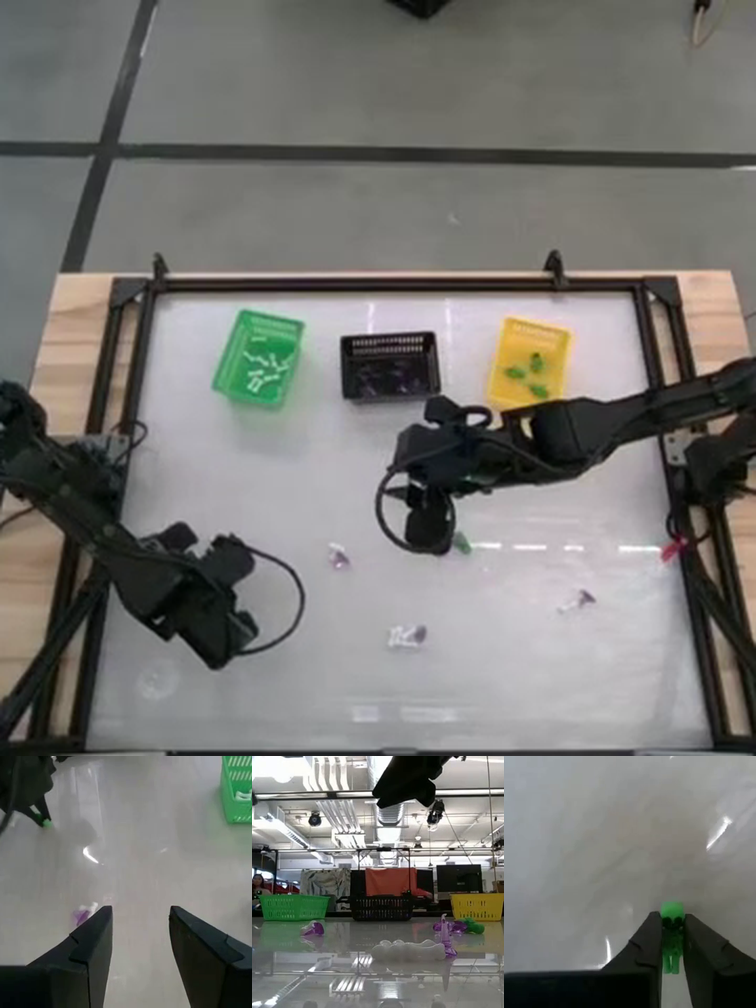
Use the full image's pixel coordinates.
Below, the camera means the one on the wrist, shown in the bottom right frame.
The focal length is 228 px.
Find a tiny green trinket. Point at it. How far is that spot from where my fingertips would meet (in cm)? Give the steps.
Where the fingertips would meet: pixel (672, 923), depth ≈ 11.0 cm
Tiny green trinket: pixel (670, 930), depth ≈ 10.1 cm
Ahead = object depth − fingertip depth = 10.1 − 11.0 = -0.9 cm
Right of the fingertips ≈ -0.2 cm
Down from the fingertips ≈ 0.2 cm
Distance = √(ahead² + right² + down²) = √((-0.9)² + (-0.2)² + 0.2²) = 0.9 cm
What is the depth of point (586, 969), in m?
0.126
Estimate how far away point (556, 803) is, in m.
0.111
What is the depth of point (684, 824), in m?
0.108
